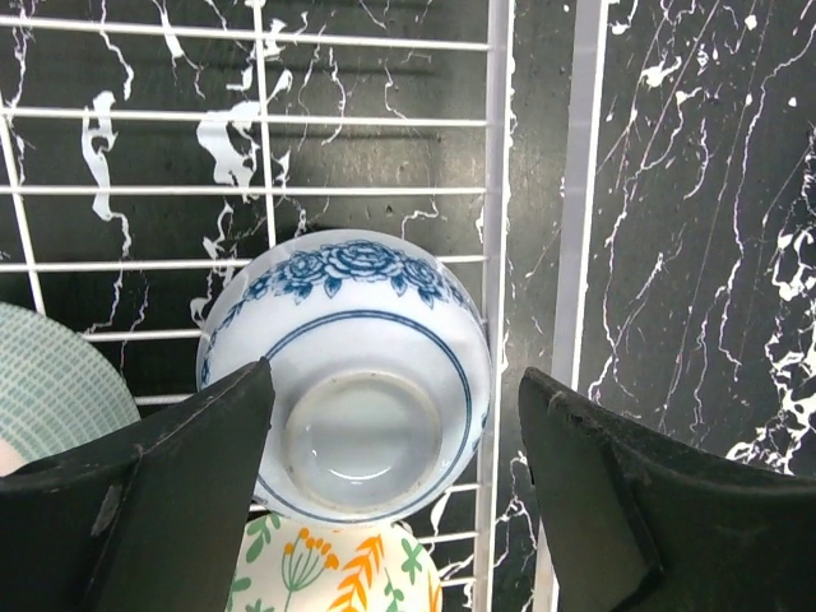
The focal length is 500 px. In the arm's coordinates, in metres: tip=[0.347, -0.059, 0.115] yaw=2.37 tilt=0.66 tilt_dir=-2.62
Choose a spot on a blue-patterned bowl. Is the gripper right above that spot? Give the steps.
Blue-patterned bowl: at (370, 383)
Where the gripper would land: (391, 371)
Gap right in the picture ≈ -0.007 m
Gap up in the picture ≈ -0.003 m
Picture right, in the arm's axes = (cos(yaw), sin(yaw)) = (cos(2.37), sin(2.37)) = (-0.717, 0.697)
Picture up, in the arm's axes = (-sin(yaw), cos(yaw)) = (-0.697, -0.717)
Move = gap right × picture right + gap up × picture up = -0.007 × (-0.717, 0.697) + (-0.003) × (-0.697, -0.717) = (0.007, -0.003) m
New position = tip + move = (0.347, -0.059) + (0.007, -0.003) = (0.354, -0.062) m
Length of the move = √(0.007² + (-0.003)²) = 0.008 m
Lined up (within 0.02 m)? 0.008 < 0.02, so yes
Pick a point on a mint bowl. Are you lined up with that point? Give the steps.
Mint bowl: at (51, 395)
Where the gripper would land: (391, 371)
Gap right in the picture ≈ -0.107 m
Gap up in the picture ≈ -0.011 m
Picture right, in the arm's axes = (cos(yaw), sin(yaw)) = (cos(2.37), sin(2.37)) = (-0.717, 0.697)
Picture up, in the arm's axes = (-sin(yaw), cos(yaw)) = (-0.697, -0.717)
Move = gap right × picture right + gap up × picture up = -0.107 × (-0.717, 0.697) + (-0.011) × (-0.697, -0.717) = (0.084, -0.067) m
New position = tip + move = (0.347, -0.059) + (0.084, -0.067) = (0.431, -0.126) m
Length of the move = √(0.084² + (-0.067)²) = 0.107 m
Lined up (within 0.02 m)? 0.107 ≥ 0.02, so no
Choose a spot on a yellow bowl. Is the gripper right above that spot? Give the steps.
Yellow bowl: at (338, 568)
Where the gripper would land: (391, 371)
Gap right in the picture ≈ -0.018 m
Gap up in the picture ≈ -0.095 m
Picture right, in the arm's axes = (cos(yaw), sin(yaw)) = (cos(2.37), sin(2.37)) = (-0.717, 0.697)
Picture up, in the arm's axes = (-sin(yaw), cos(yaw)) = (-0.697, -0.717)
Move = gap right × picture right + gap up × picture up = -0.018 × (-0.717, 0.697) + (-0.095) × (-0.697, -0.717) = (0.079, 0.056) m
New position = tip + move = (0.347, -0.059) + (0.079, 0.056) = (0.426, -0.003) m
Length of the move = √(0.079² + 0.056²) = 0.097 m
Lined up (within 0.02 m)? 0.097 ≥ 0.02, so no
